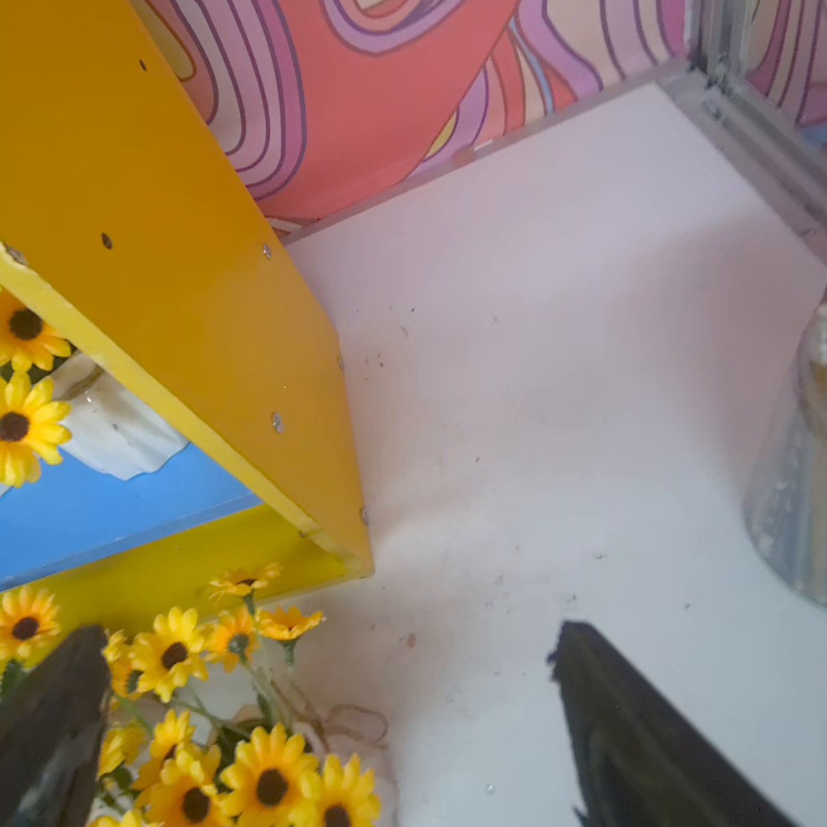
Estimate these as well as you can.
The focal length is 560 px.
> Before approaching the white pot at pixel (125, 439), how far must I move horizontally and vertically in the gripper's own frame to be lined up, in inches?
The alignment correction needed for the white pot at pixel (125, 439) in the end effector's frame is 4.4 in left and 3.3 in down.
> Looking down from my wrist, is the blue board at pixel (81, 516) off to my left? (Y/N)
Y
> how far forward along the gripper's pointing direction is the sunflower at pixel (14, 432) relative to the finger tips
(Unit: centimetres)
Roughly 10.4 cm ahead of the tips.
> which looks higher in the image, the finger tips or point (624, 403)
Point (624, 403) is higher in the image.
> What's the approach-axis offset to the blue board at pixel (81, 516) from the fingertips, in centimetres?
About 17.7 cm along the axis.
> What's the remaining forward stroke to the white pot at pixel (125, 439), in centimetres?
17.3 cm in the pointing direction.
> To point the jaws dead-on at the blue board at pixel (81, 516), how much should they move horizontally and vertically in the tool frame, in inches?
Shift 5.8 in left and 5.4 in down.
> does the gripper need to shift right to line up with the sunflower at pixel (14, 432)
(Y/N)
N
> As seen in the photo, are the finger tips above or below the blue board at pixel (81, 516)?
The finger tips appear below the blue board at pixel (81, 516) in the photo.
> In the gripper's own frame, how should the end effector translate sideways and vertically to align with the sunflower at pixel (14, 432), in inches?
The gripper should go 4.7 in left and 1.3 in down.
